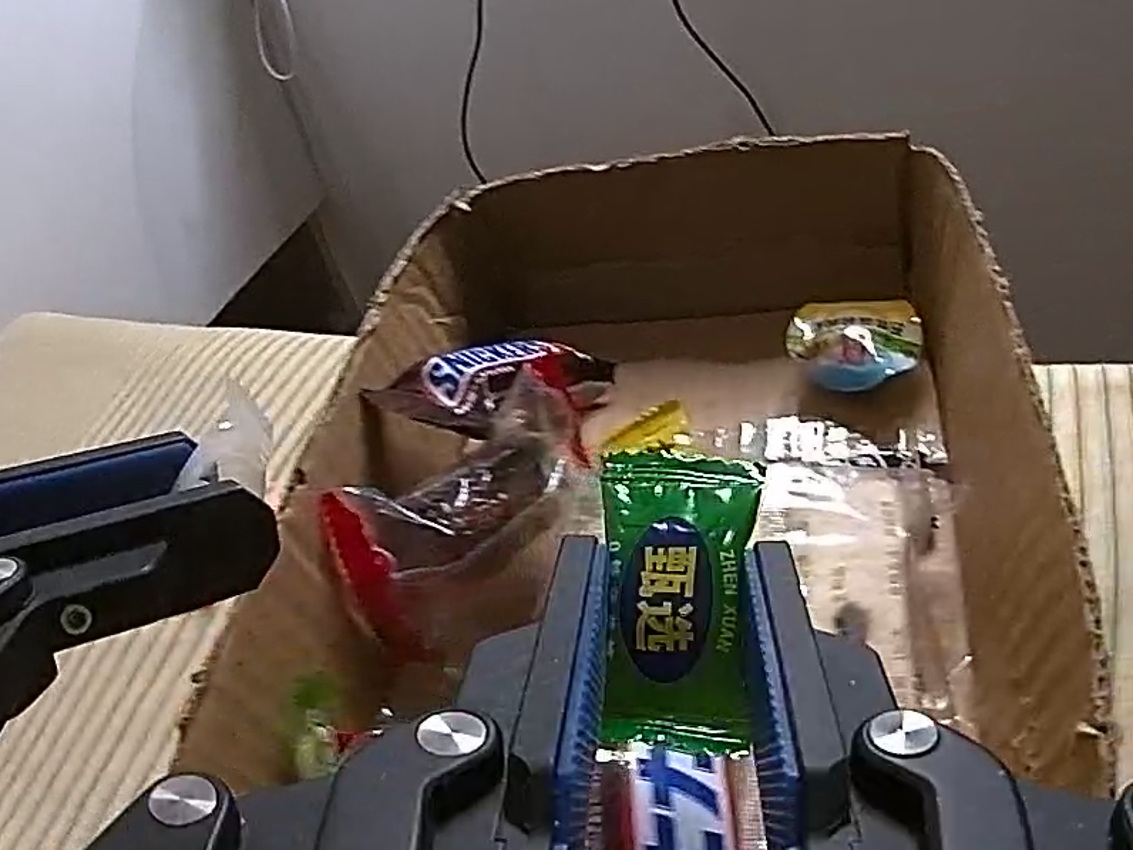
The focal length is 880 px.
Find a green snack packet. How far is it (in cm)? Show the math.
Pixel: (676, 514)
Opposite edges: (671, 739), (682, 454)
Apparent span = √((682 - 671)² + (739 - 454)²) = 285 px
Real span ≈ 4.2 cm
Distance from the camera = focal length · real span / apparent span = 880 · 4.2 / 285 = 13.0 cm
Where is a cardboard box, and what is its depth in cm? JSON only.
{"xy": [676, 264], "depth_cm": 30.8}
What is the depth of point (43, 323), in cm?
42.4
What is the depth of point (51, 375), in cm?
37.9
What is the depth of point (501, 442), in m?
0.22
